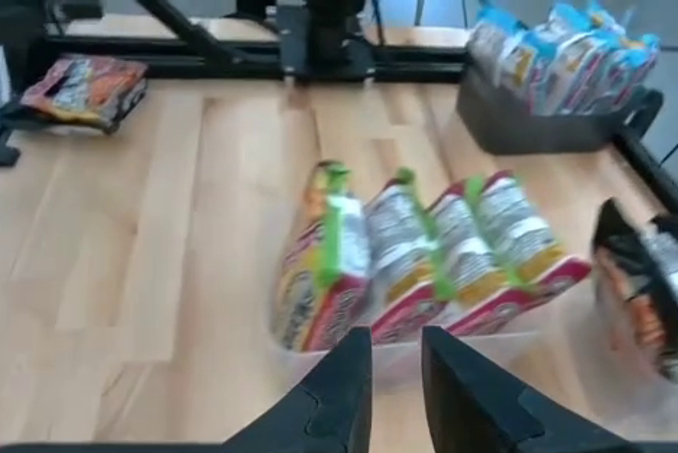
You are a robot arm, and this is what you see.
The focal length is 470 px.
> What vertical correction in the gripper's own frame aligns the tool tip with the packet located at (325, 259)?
down 3.5 cm
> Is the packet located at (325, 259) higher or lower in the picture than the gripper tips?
higher
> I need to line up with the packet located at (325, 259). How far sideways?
left 2.9 cm
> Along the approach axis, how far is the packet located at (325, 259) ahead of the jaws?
15.5 cm
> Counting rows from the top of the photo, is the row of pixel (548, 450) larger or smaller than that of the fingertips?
larger
